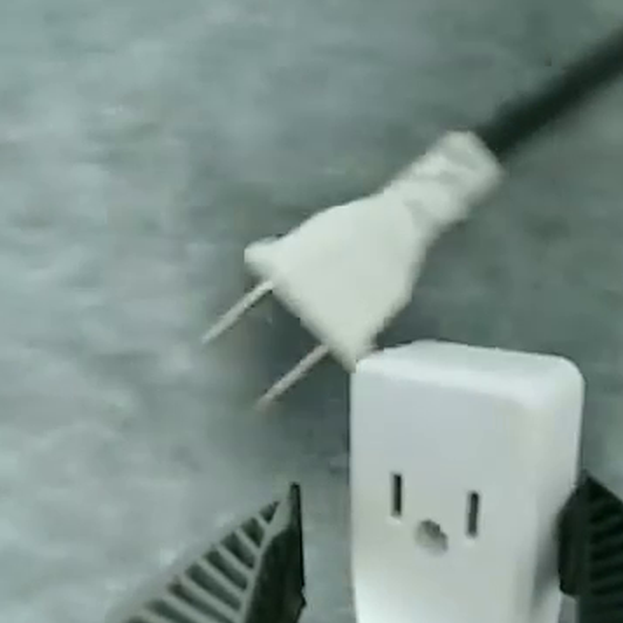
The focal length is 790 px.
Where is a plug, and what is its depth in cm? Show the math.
Location: (466, 433)
Opposite edges: (353, 528), (555, 541)
Apparent span = sqrt((555 - 353)^2 + (541 - 528)^2) = 202 px
True span ≈ 2.9 cm
Distance = focal length * true span / apparent span = 790 * 2.9 / 202 = 11.3 cm
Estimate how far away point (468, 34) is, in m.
0.121
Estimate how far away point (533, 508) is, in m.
0.106
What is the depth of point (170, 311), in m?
0.125
